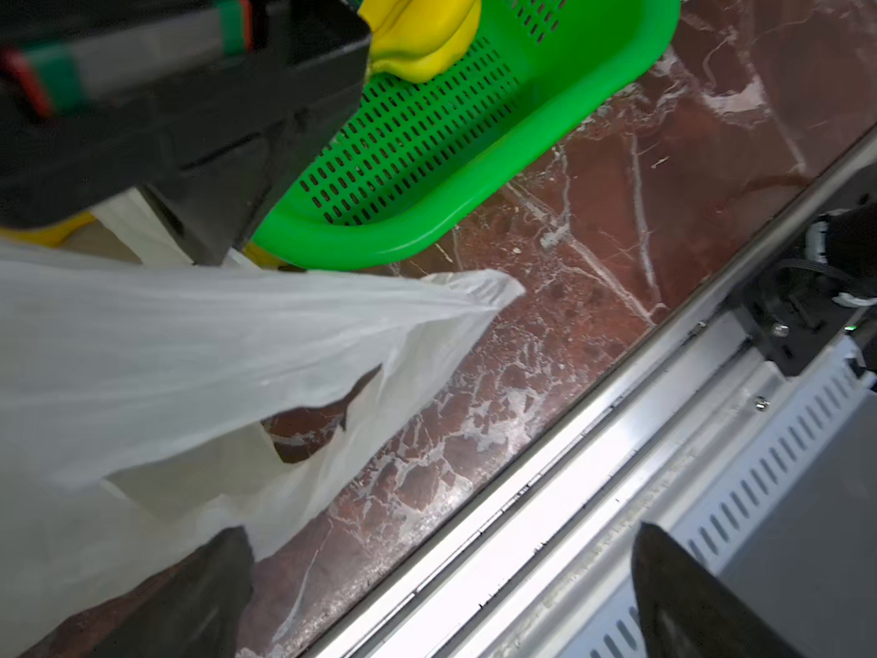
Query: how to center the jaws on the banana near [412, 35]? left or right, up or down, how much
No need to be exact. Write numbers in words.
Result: left by one centimetre, up by eleven centimetres
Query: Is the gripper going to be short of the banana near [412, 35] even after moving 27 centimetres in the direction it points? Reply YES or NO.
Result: NO
